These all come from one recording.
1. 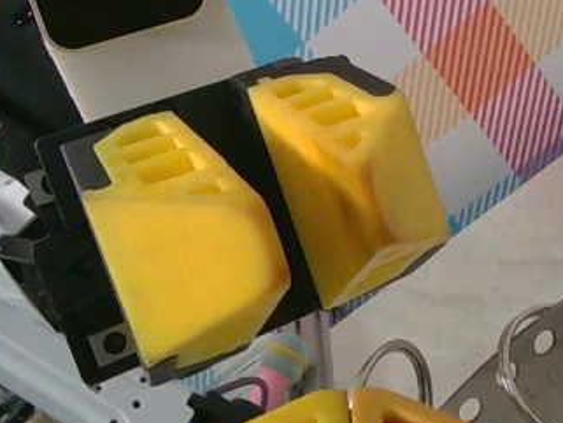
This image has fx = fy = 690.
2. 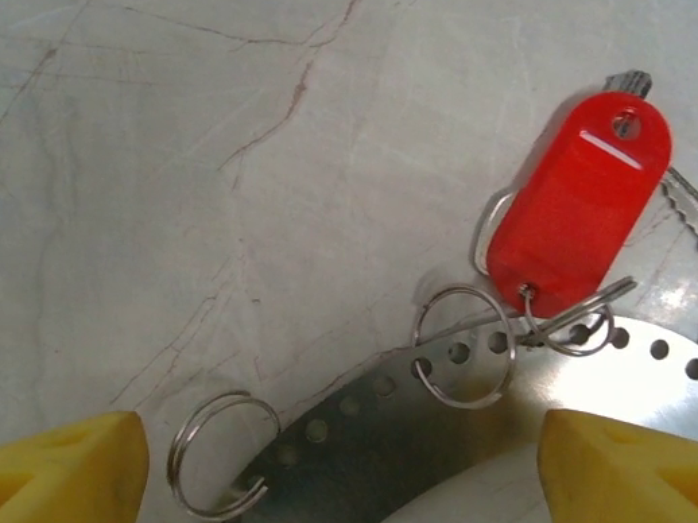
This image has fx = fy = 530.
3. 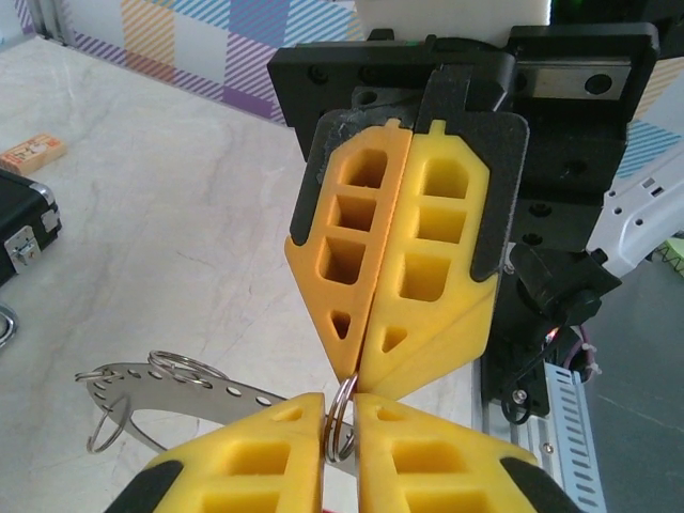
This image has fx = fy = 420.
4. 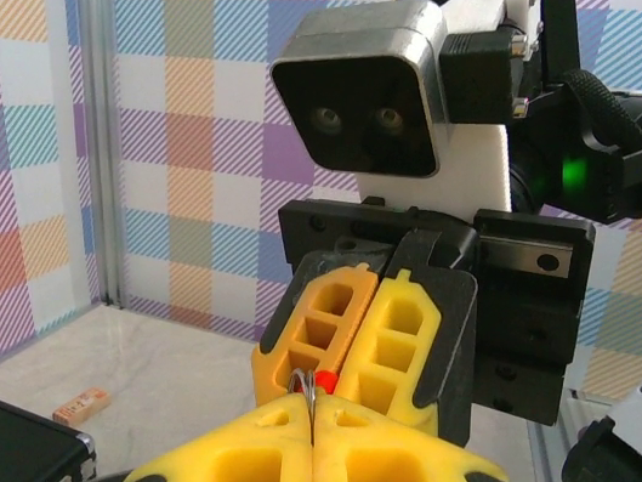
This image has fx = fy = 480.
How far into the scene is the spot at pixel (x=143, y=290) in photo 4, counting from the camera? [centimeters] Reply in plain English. Somewhere near 90.3 cm.
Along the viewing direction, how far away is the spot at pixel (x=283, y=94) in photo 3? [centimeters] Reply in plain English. Its depth is about 13.1 cm.
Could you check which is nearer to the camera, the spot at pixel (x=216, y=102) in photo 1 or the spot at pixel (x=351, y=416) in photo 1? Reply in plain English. The spot at pixel (x=351, y=416) in photo 1, I think.
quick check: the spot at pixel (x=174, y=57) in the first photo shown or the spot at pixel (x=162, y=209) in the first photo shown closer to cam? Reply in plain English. Closer: the spot at pixel (x=162, y=209) in the first photo shown
